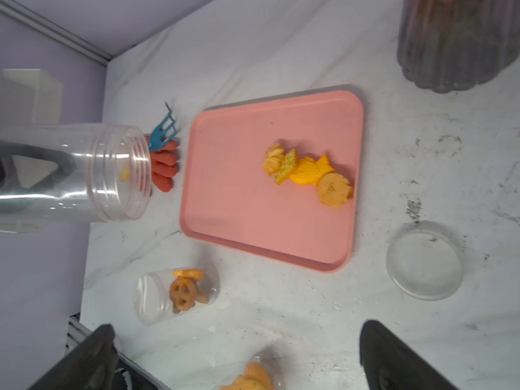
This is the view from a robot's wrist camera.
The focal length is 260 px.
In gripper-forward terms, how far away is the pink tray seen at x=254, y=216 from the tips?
28.1 cm.

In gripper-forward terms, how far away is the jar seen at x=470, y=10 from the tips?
15.4 cm.

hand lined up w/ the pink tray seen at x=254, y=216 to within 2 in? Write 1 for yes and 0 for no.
0

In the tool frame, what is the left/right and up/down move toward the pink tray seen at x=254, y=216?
Right: 2.6 cm, down: 12.5 cm.

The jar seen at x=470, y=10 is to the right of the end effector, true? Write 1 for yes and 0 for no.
1

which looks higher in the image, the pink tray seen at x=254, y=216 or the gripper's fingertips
The pink tray seen at x=254, y=216.

